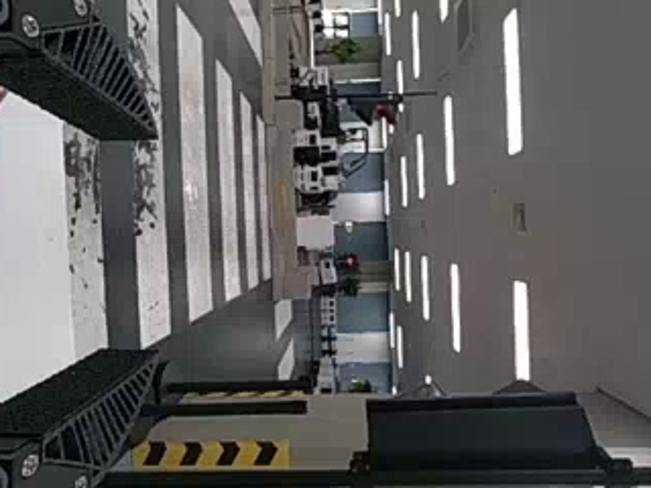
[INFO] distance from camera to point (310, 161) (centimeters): 926.0
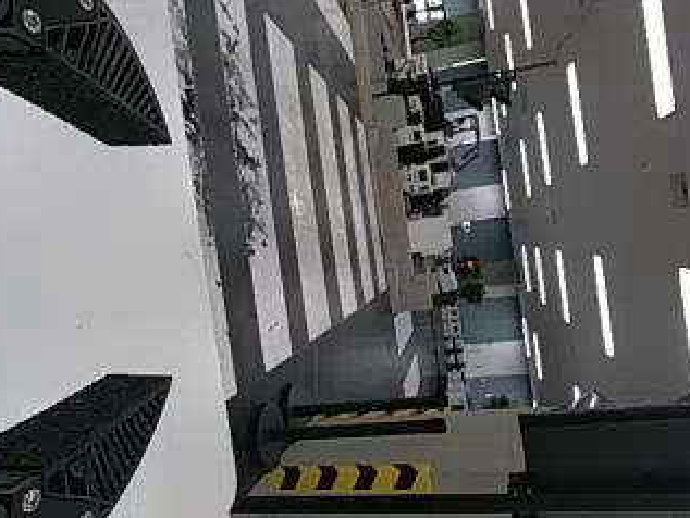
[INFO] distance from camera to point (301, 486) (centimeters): 226.6
